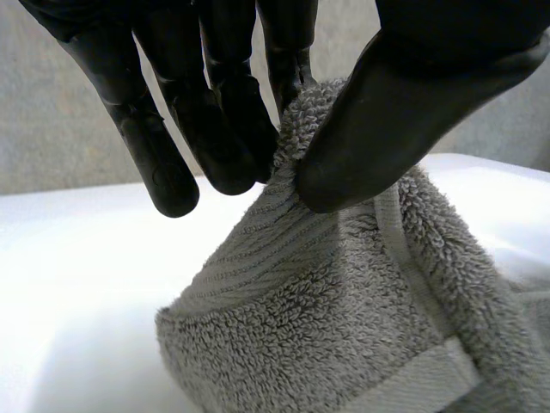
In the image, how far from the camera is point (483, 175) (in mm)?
706

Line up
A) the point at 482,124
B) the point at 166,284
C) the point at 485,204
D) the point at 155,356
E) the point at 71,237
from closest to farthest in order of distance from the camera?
the point at 155,356 < the point at 166,284 < the point at 71,237 < the point at 485,204 < the point at 482,124

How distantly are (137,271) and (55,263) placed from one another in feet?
0.32

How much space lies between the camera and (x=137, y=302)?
292 millimetres

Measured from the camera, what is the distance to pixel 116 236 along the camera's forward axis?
422mm

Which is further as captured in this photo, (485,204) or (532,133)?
(532,133)

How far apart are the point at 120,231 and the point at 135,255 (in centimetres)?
8.2

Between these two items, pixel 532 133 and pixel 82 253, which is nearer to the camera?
pixel 82 253

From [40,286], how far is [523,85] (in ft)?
4.20

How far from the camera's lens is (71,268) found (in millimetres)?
348

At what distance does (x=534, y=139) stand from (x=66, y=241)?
1.36 m

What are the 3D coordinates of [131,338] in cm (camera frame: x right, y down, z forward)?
(-10.9, 9.7, 25.2)

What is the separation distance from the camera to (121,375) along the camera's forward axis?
220 millimetres

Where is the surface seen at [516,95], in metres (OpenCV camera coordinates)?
(0.728, -0.347, 1.013)

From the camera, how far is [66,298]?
29.8cm

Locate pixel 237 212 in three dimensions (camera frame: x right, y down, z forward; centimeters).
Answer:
(-5.7, 0.4, 50.2)

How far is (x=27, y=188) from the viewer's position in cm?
59.5

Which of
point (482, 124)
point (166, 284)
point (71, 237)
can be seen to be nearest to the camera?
point (166, 284)

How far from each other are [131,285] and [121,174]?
0.39 metres

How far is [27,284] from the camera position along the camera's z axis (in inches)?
12.65

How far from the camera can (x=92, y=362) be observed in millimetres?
230

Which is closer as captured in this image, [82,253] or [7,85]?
[82,253]

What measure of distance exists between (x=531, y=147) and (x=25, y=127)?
141.2cm
